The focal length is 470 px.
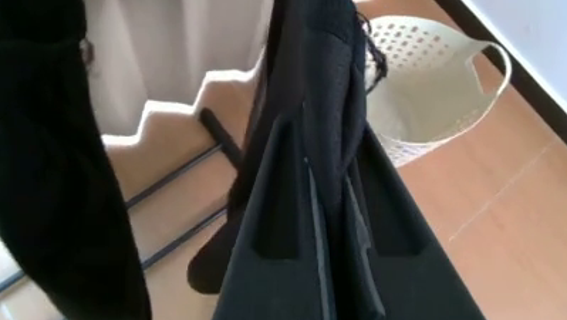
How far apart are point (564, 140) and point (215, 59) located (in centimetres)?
120.7

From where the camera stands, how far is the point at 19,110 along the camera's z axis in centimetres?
27.3

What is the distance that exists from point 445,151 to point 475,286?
422 mm

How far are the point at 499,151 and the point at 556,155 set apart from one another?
0.21 meters

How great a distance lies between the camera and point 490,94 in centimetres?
128.1

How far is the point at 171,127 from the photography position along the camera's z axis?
4.544ft

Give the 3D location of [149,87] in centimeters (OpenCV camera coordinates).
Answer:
(-34.5, -18.8, 118.8)

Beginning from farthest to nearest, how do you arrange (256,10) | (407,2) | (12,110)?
(407,2) > (256,10) > (12,110)

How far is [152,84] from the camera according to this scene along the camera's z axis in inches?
46.49

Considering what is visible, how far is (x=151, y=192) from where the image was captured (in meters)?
1.30

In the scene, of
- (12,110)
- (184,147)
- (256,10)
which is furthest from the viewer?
(184,147)

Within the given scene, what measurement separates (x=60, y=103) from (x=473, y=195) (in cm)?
137.2

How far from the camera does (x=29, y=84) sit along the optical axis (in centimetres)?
28.3

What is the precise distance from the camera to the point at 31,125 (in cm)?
28.5

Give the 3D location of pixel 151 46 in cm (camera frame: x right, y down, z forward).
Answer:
(-29.3, -25.3, 101.5)

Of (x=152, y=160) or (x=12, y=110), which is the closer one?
(x=12, y=110)

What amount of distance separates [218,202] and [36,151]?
41.31 inches

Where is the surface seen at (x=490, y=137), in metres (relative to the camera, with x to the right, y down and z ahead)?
(0.694, -0.077, 1.539)

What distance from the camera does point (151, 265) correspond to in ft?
4.09

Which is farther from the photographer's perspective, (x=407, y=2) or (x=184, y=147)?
(x=407, y=2)

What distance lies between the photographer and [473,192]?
57.53 inches

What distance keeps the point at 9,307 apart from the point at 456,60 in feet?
4.46

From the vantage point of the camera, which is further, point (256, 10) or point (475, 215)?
point (475, 215)
